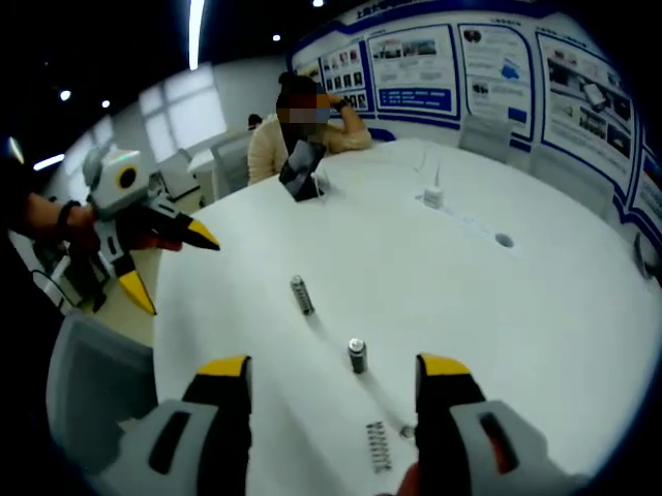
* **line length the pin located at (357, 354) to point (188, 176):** 178.6 in.
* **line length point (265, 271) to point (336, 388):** 8.4 in.
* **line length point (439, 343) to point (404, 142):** 38.6 in.
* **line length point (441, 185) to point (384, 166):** 8.2 in.
